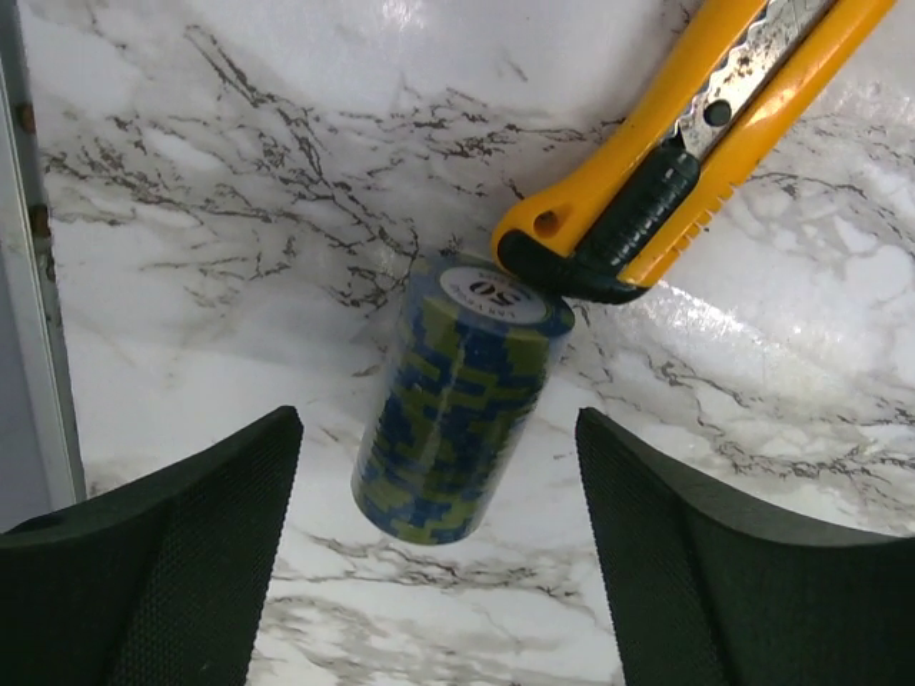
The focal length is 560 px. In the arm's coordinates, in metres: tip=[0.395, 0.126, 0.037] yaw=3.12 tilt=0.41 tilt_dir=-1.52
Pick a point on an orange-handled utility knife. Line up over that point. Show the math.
Orange-handled utility knife: at (602, 235)
Where the gripper would land: (436, 420)
Gap right in the image ≈ 0.038 m
Gap up in the image ≈ 0.051 m
Image right, in the arm's axes = (cos(yaw), sin(yaw)) = (cos(3.12), sin(3.12)) = (-1.000, 0.022)
Image up, in the arm's axes = (-sin(yaw), cos(yaw)) = (-0.022, -1.000)
Move = gap right * image right + gap up * image up = 0.038 * (-1.000, 0.022) + 0.051 * (-0.022, -1.000) = (-0.039, -0.050) m
New position = tip + move = (0.395, 0.126) + (-0.039, -0.050) = (0.356, 0.076) m
Length of the move = sqrt((-0.039)^2 + (-0.050)^2) = 0.063 m
Lined up already (within 0.02 m)? 0.063 >= 0.02, so no
